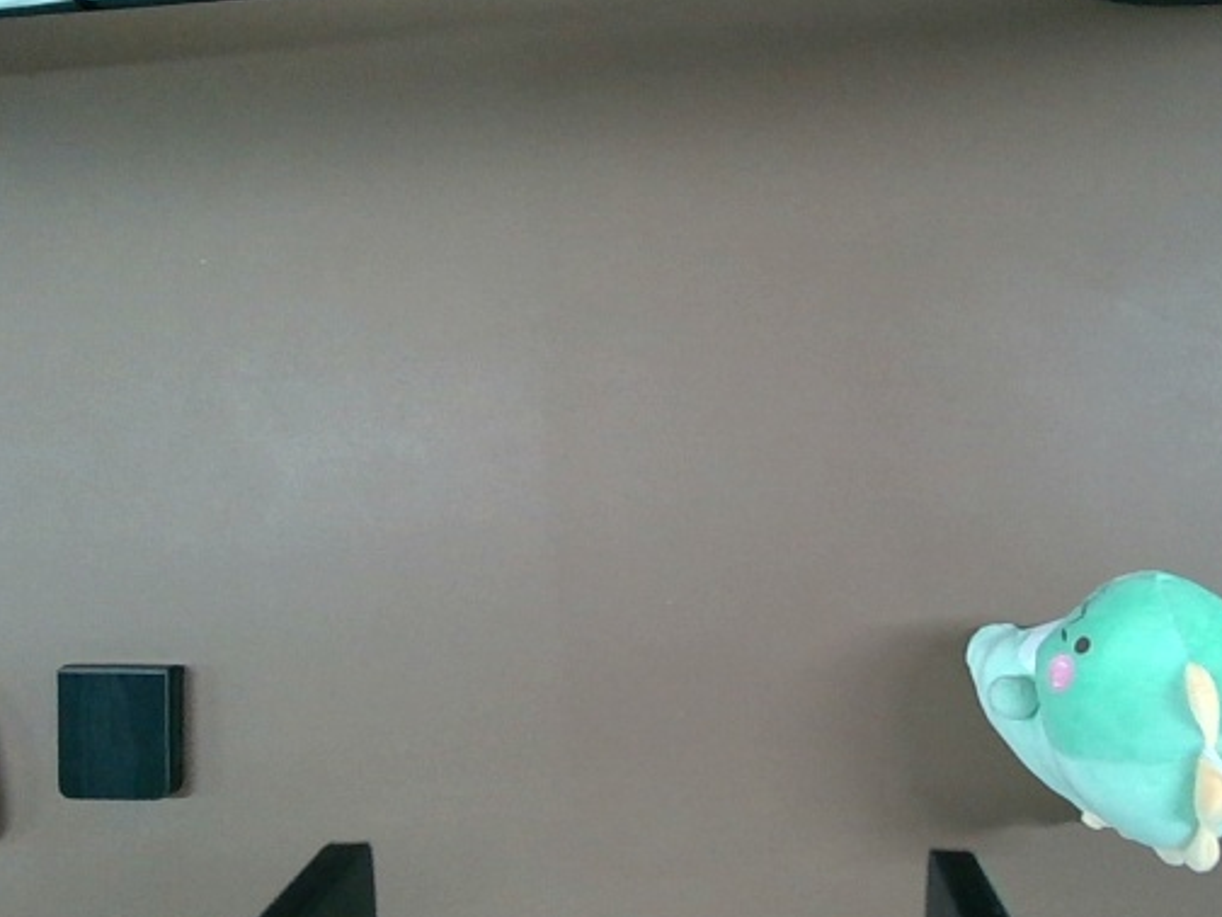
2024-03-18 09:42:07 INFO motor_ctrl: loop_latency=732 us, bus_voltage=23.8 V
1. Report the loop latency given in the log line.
The loop latency is 732 us.
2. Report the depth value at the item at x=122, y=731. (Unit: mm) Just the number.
585
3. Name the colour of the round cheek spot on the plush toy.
Pink.
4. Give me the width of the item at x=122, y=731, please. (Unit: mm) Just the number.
78
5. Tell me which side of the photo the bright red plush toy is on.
The plush toy is mint green rather than red, and it is on the right side.
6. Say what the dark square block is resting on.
The dark square block is on a plain brownish-grey surface.
